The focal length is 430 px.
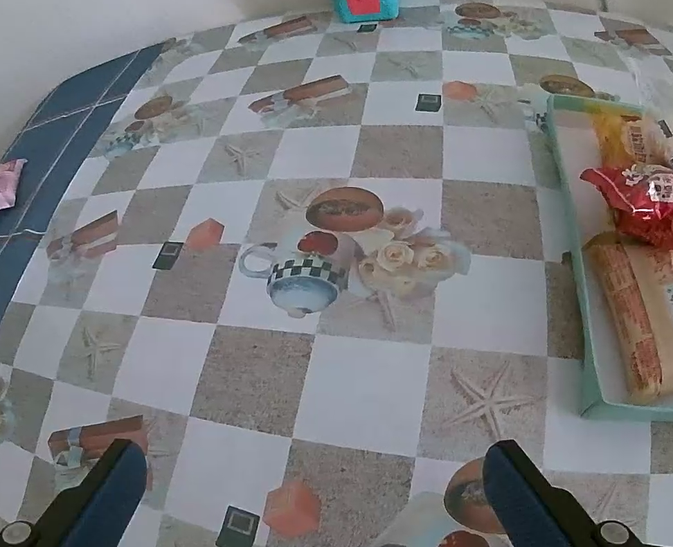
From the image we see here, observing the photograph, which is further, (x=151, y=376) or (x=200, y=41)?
(x=200, y=41)

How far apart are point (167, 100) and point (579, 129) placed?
417 mm

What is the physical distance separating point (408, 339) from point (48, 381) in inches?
10.57

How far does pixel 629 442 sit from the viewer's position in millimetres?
172

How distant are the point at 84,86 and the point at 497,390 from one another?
2.299ft

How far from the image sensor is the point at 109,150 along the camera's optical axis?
1.348ft

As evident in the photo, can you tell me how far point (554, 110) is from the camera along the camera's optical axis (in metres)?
0.280

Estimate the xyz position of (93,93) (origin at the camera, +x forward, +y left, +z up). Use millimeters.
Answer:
(522, 354, 283)

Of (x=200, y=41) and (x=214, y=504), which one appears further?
(x=200, y=41)

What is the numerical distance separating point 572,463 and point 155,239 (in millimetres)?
321

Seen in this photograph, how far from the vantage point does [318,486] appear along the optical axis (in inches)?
7.71

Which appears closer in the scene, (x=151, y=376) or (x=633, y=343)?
(x=633, y=343)

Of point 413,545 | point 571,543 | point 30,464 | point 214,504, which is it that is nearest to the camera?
point 571,543

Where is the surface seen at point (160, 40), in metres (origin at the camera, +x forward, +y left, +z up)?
(0.552, 0.263, 0.372)

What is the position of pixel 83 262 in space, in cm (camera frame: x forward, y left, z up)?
(32.4, 21.9, 1.5)

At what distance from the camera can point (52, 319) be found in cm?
29.8

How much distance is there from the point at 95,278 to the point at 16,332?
10.2 cm

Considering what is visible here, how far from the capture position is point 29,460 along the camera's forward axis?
0.767ft

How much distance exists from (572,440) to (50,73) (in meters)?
0.901

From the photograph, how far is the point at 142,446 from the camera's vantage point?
0.225 m

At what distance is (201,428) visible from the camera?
225 mm

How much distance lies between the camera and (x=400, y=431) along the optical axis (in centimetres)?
20.4

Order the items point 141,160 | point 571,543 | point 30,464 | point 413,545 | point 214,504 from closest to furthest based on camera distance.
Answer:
point 571,543 < point 413,545 < point 214,504 < point 30,464 < point 141,160
